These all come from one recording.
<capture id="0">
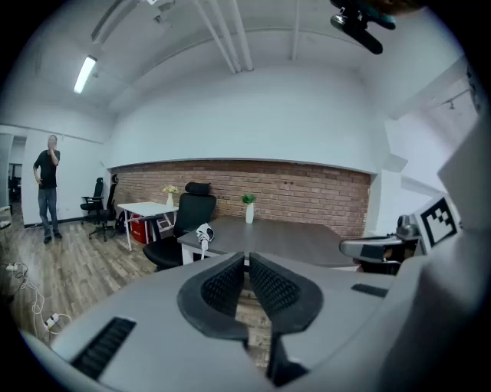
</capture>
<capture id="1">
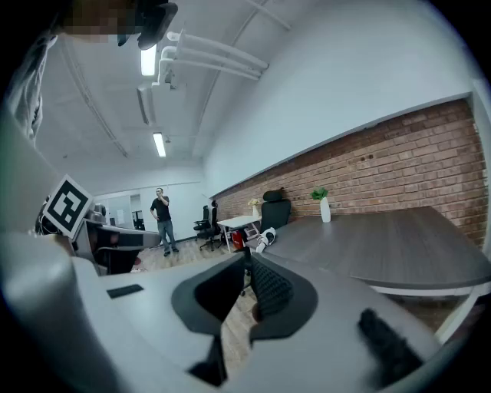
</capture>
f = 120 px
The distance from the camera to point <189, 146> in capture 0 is 1.4 meters.
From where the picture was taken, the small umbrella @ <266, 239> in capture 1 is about 0.7 meters away.
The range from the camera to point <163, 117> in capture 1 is 1.7 meters.
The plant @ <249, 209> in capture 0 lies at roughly 1.1 meters from the camera.
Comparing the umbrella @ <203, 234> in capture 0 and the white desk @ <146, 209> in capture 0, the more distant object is the white desk.
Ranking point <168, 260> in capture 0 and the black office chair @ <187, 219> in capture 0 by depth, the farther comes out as the black office chair @ <187, 219> in capture 0.
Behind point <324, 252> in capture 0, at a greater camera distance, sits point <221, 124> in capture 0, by 0.7 meters.
